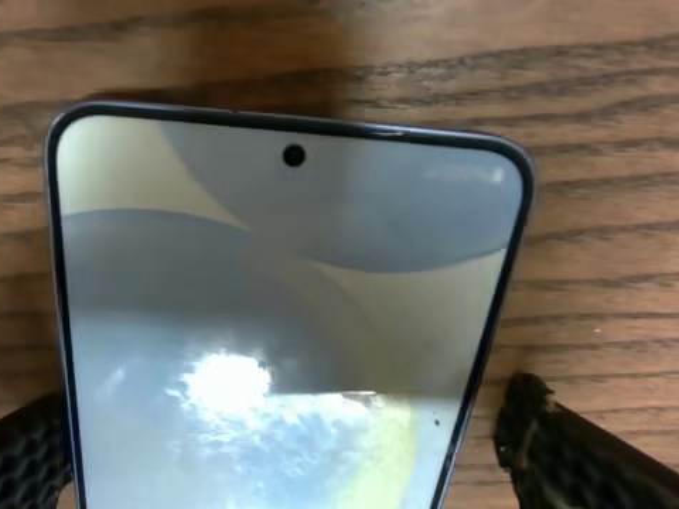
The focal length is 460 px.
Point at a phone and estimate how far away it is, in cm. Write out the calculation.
Position in the image: (285, 246)
Endpoints: (58, 304), (500, 304)
Apparent size = 500 - 58 = 442 px
Real size ≈ 8.1 cm
Distance from the camera = focal length * real size / apparent size = 460 * 8.1 / 442 = 8.4 cm
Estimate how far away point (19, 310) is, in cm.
8.7
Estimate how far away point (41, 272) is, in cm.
8.4
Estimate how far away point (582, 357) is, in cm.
9.2
